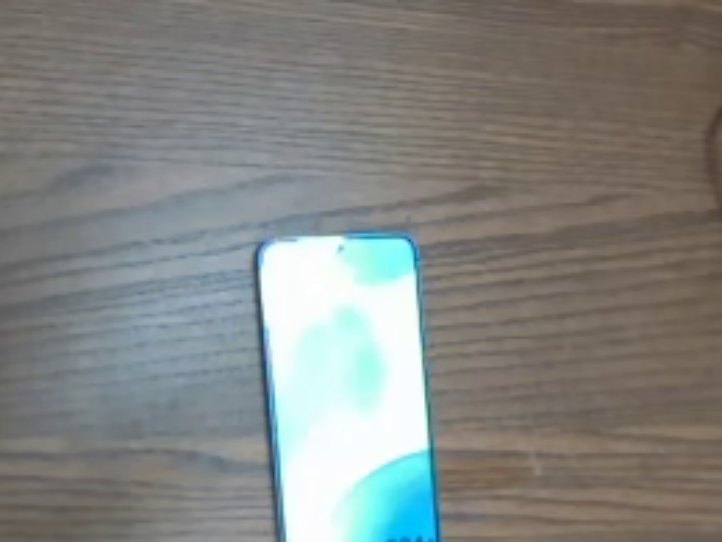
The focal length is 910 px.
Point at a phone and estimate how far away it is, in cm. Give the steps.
Location: (354, 468)
Endpoints: (271, 416), (429, 403)
Size in the image = sqrt((429 - 271)**2 + (416 - 403)**2) = 159 px
Real size ~ 7.4 cm
Depth = focal length * real size / size in the image = 910 * 7.4 / 159 = 42.4 cm
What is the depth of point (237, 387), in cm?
40.5
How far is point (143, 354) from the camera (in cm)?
39.4
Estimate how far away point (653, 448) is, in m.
0.463
